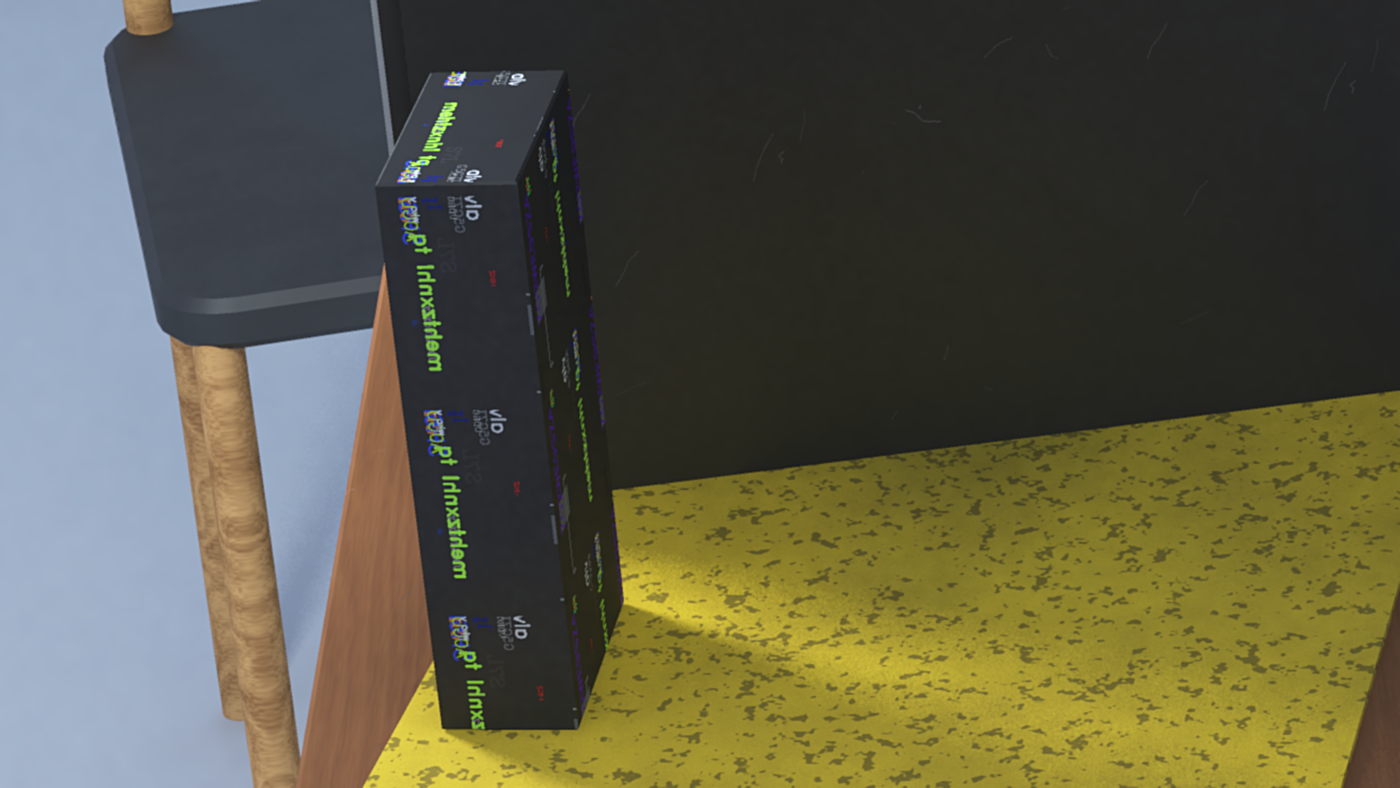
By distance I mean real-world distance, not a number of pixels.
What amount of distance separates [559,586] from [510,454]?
45 millimetres

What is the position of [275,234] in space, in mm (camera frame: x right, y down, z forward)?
(-229, -86, 3373)

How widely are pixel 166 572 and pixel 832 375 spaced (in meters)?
2.08

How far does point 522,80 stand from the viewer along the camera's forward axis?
1.85 m

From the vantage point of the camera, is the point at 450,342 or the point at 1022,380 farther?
the point at 1022,380

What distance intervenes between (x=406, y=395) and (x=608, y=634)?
127mm

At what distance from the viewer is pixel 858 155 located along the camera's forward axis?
6.425 ft

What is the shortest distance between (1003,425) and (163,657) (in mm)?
1980

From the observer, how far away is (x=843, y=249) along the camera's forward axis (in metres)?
1.97

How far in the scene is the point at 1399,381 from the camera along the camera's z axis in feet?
6.60

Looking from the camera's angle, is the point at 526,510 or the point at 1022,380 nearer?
the point at 526,510

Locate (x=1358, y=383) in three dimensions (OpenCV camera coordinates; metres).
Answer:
(0.212, -0.003, 2.011)

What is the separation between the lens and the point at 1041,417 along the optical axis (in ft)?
6.58

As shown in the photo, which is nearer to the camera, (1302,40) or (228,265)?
(1302,40)

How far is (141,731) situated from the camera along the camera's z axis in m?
3.85

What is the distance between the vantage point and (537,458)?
1.82 m

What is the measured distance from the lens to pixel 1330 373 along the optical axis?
2.01 meters
